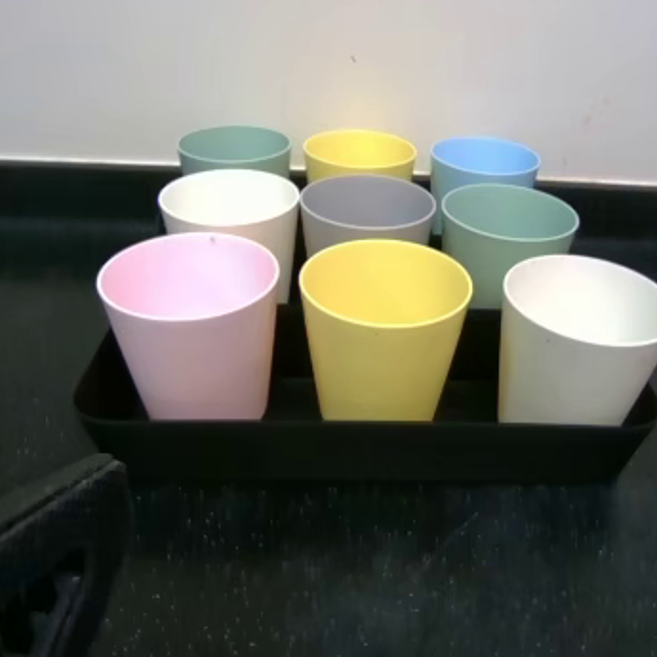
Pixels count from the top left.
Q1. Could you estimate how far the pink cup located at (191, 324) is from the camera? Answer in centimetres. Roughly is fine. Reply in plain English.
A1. The distance from the camera to the pink cup located at (191, 324) is 24 centimetres.

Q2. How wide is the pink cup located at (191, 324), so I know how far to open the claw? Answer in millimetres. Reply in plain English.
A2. The pink cup located at (191, 324) measures 66 millimetres across.

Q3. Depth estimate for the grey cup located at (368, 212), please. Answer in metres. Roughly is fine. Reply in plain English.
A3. The camera sees the grey cup located at (368, 212) at a depth of 0.37 metres.

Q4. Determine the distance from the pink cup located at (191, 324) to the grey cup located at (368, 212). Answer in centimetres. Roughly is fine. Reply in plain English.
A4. The actual distance between the pink cup located at (191, 324) and the grey cup located at (368, 212) is close to 16 centimetres.

